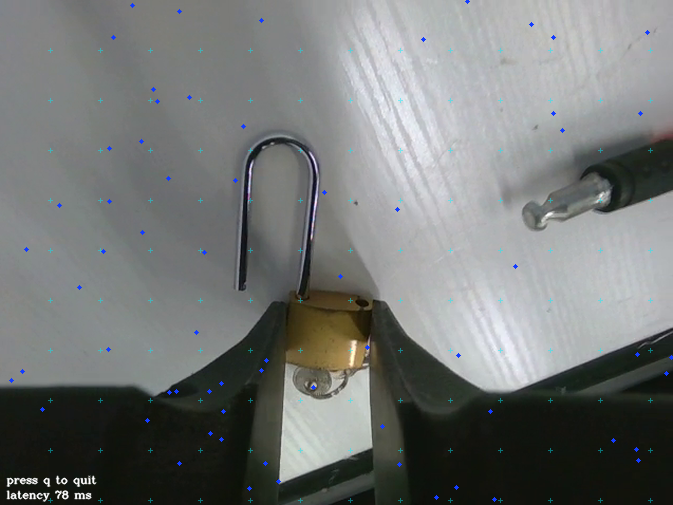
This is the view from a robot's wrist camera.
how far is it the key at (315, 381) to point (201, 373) 75 millimetres
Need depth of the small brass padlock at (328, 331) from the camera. 136 millimetres
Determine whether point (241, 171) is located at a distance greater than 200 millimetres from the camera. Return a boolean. False
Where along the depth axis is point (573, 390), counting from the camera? 199 millimetres
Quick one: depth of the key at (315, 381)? 152 millimetres
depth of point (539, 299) 156 millimetres
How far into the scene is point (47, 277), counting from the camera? 138 millimetres
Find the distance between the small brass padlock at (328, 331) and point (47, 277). 97 millimetres
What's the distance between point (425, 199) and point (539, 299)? 65 millimetres
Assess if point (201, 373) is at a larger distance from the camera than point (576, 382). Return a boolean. False
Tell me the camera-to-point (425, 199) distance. 133 millimetres
